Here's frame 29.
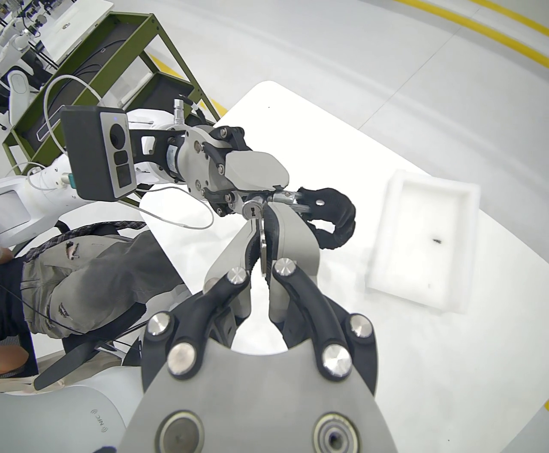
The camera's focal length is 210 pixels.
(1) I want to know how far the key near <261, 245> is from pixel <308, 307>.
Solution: 4.4 centimetres
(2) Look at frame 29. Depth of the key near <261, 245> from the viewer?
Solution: 10.7 centimetres
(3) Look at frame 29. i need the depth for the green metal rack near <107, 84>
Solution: 67.8 centimetres
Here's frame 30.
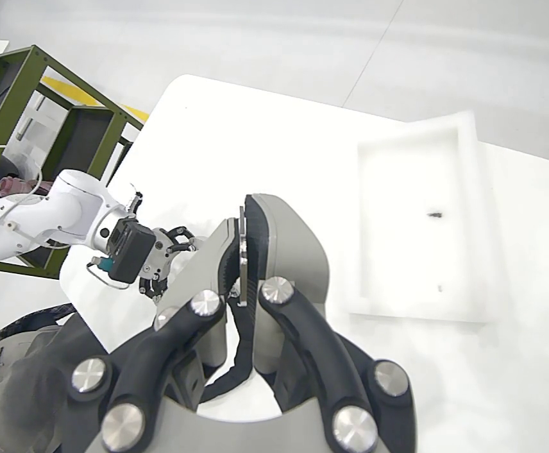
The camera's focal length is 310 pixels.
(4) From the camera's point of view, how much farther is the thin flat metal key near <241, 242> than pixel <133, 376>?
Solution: 4.9 centimetres
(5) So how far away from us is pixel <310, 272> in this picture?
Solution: 10.3 centimetres
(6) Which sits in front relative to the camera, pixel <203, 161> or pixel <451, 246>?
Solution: pixel <451, 246>
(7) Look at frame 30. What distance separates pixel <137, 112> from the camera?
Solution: 173.4 centimetres
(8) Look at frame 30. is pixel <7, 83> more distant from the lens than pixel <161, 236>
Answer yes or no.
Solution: yes
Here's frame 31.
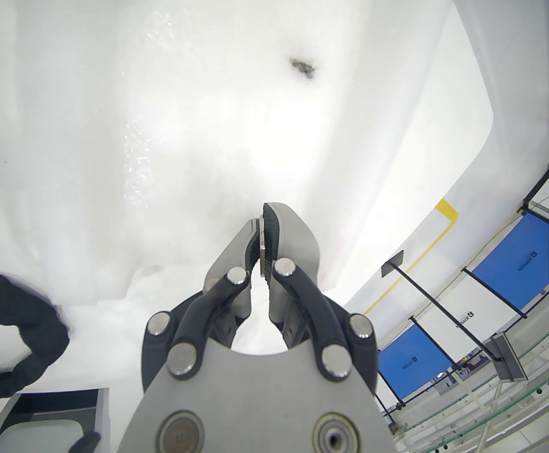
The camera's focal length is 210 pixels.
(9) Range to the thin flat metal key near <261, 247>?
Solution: 11.3 centimetres
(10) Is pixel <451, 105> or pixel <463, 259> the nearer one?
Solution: pixel <451, 105>
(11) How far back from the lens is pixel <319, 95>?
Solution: 15.4 centimetres
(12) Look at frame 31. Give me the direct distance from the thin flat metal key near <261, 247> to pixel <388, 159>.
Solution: 20.9 centimetres
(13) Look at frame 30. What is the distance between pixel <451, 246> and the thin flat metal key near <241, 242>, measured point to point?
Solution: 35.8 centimetres
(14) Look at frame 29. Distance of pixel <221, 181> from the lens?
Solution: 20.7 centimetres
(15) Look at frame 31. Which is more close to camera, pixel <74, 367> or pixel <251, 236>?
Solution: pixel <251, 236>
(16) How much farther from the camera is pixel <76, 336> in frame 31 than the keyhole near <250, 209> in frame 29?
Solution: 4.5 centimetres
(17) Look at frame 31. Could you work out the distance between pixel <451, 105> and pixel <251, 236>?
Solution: 28.9 centimetres
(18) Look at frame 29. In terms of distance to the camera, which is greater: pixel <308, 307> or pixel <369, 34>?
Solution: pixel <369, 34>
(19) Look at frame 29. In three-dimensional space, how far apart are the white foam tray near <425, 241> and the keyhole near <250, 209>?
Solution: 41.8 centimetres
